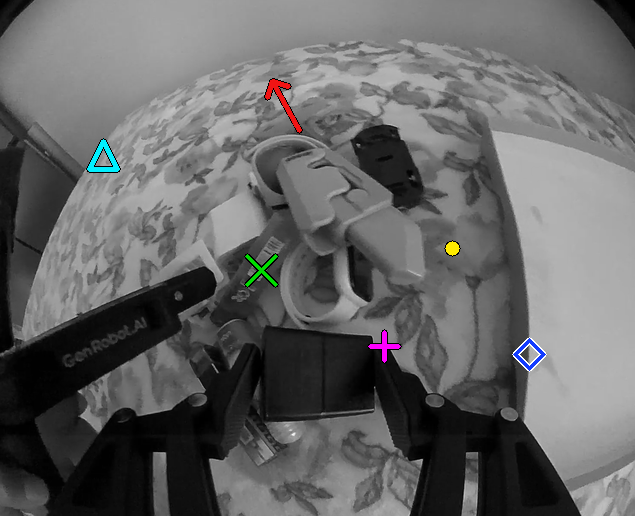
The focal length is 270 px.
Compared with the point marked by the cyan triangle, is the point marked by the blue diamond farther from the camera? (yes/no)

No

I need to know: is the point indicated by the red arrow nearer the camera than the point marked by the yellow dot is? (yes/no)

No

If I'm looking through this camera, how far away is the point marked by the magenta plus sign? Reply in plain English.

Depth: 110 millimetres.

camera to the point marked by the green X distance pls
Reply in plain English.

That's 150 millimetres.

